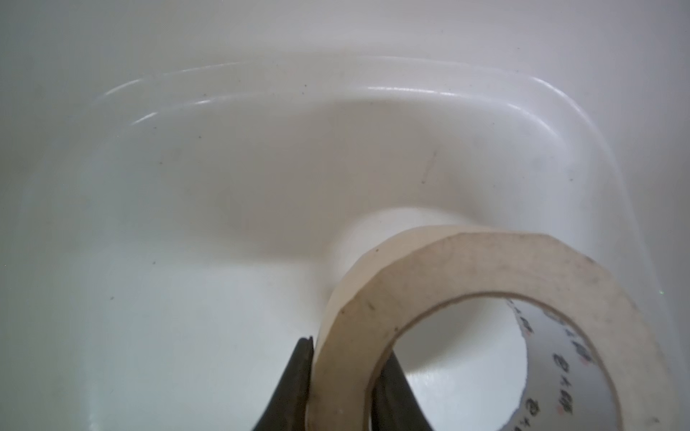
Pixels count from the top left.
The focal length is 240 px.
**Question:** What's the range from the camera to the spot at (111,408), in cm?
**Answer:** 13.2 centimeters

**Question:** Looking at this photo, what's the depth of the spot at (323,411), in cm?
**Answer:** 6.1 centimeters

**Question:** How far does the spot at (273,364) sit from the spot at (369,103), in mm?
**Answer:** 146 millimeters

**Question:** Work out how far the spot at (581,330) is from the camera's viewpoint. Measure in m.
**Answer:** 0.072 meters

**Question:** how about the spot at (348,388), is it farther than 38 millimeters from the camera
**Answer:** Yep

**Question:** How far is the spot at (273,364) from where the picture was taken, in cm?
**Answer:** 13.8 centimeters

